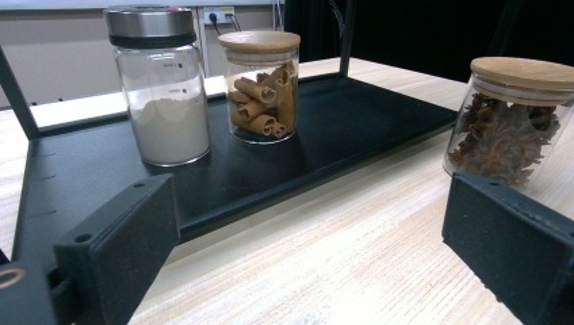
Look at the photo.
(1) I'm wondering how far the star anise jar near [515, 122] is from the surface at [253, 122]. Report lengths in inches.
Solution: 7.9 in
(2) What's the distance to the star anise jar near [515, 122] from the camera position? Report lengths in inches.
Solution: 7.8 in
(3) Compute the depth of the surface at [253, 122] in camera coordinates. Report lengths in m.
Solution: 0.271 m
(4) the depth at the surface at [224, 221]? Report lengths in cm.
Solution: 18.3 cm
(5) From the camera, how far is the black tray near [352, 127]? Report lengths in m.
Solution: 0.309 m
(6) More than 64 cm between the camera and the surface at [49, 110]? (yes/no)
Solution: no
